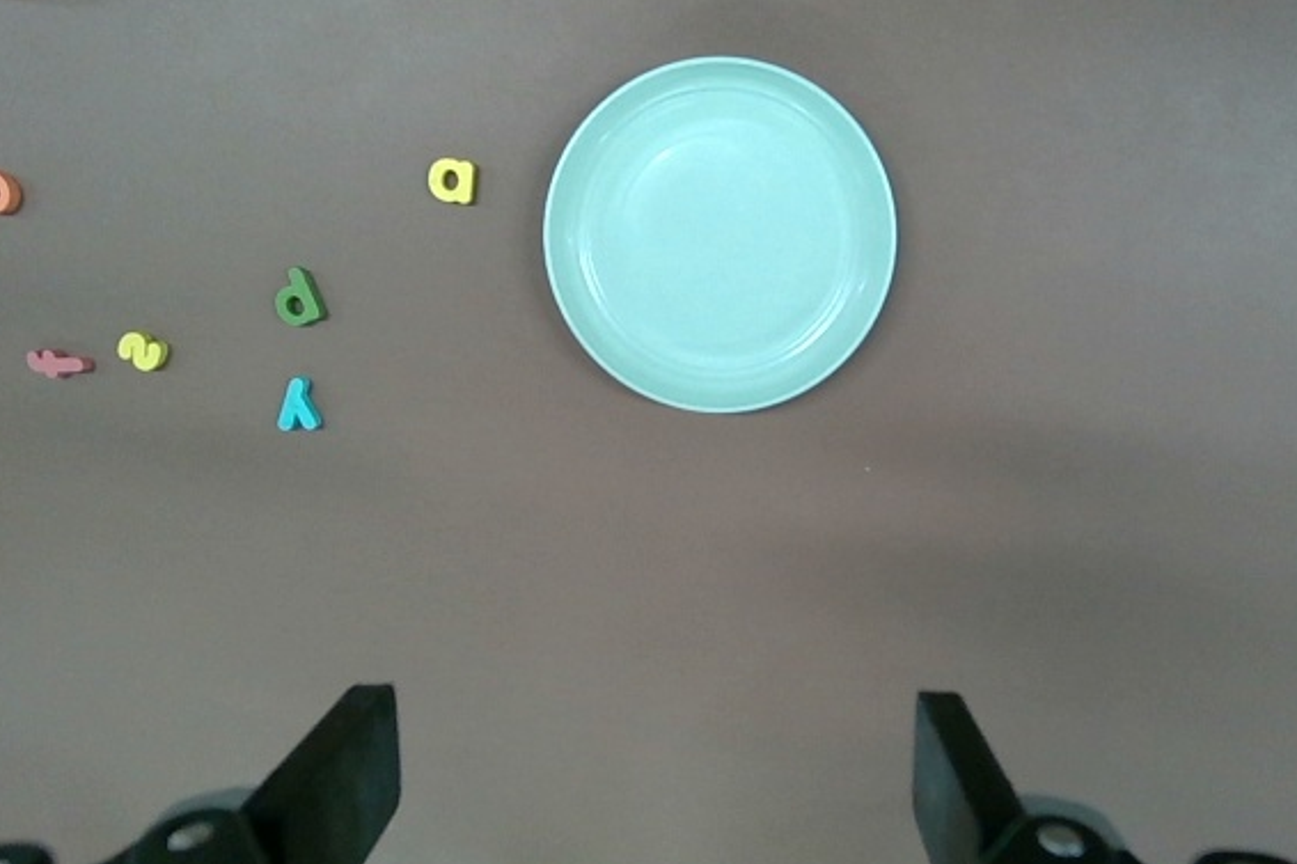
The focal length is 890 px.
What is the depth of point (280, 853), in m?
0.11
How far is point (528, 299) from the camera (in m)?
0.53
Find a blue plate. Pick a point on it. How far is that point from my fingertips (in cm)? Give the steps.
Where the fingertips would meet: at (664, 711), depth: about 16.4 cm
Blue plate: at (720, 214), depth: about 51.3 cm
Ahead = object depth - fingertip depth = 51.3 - 16.4 = 34.9 cm
Right of the fingertips: about 0.9 cm
Down from the fingertips: about -16.0 cm
Distance = sqrt(ahead^2 + right^2 + down^2) = sqrt(34.9^2 + 0.9^2 + (-16.0)^2) = 38.4 cm
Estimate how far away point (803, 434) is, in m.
0.55
